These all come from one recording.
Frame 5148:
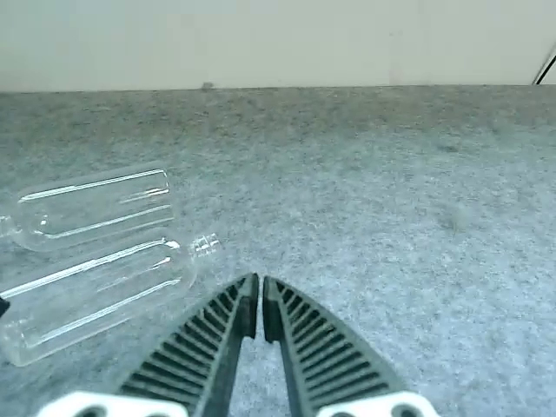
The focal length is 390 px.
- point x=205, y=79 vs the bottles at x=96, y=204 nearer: The bottles at x=96, y=204.
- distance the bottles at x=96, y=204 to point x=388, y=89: 324 millimetres.
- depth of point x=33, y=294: 224 millimetres.
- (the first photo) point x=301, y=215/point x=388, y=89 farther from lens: Point x=388, y=89.
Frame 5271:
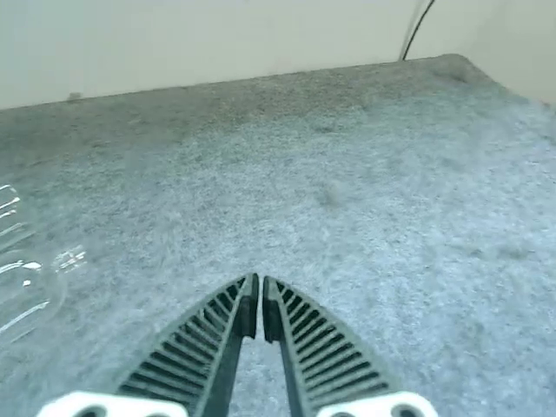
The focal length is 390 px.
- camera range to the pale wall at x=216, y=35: 407 millimetres.
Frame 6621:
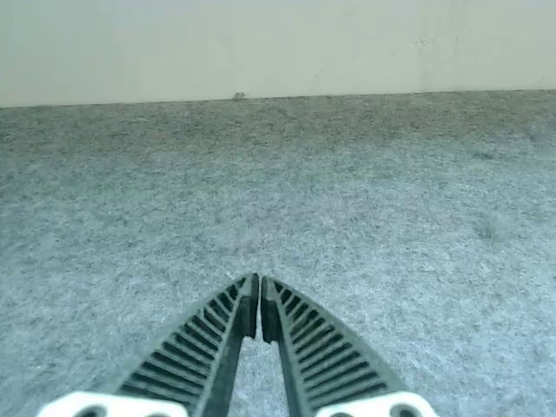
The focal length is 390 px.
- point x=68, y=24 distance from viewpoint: 362 millimetres.
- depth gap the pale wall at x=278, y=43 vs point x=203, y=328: 284 millimetres.
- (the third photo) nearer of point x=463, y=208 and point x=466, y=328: Point x=466, y=328.
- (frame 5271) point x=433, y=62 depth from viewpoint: 507 millimetres.
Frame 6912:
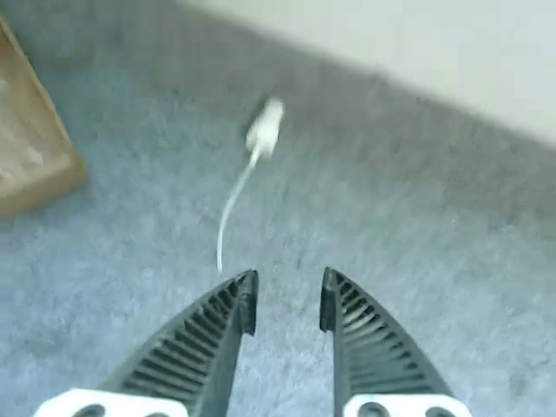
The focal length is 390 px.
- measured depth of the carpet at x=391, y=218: 318 millimetres.
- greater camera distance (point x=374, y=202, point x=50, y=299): Point x=374, y=202.
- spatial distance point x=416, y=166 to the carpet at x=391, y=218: 55 millimetres.
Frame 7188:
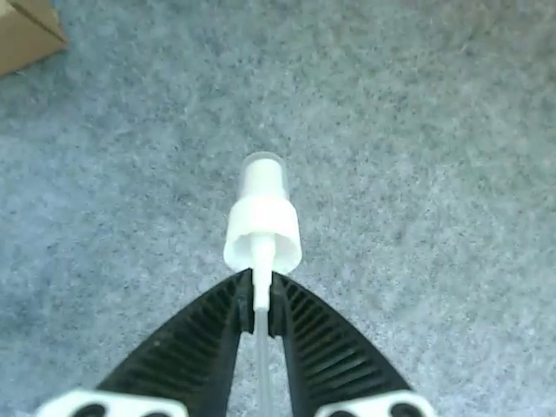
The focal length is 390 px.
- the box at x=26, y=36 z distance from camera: 139 millimetres.
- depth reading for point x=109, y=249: 170 millimetres.
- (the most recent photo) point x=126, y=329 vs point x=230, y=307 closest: Point x=230, y=307.
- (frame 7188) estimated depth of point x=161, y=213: 170 millimetres.
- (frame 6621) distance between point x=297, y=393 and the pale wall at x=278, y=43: 366 millimetres.
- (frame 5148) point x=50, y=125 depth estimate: 353 millimetres.
